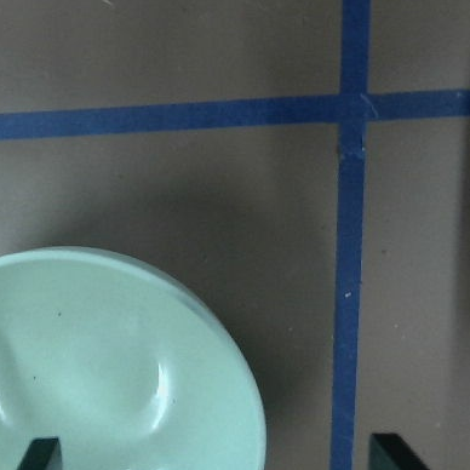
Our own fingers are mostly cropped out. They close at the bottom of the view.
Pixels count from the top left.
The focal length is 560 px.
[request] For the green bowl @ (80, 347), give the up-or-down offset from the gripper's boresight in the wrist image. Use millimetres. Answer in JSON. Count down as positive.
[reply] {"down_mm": -8}
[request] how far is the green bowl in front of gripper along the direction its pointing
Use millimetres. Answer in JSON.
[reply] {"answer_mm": 79}
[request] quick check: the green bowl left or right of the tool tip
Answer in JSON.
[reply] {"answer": "left"}
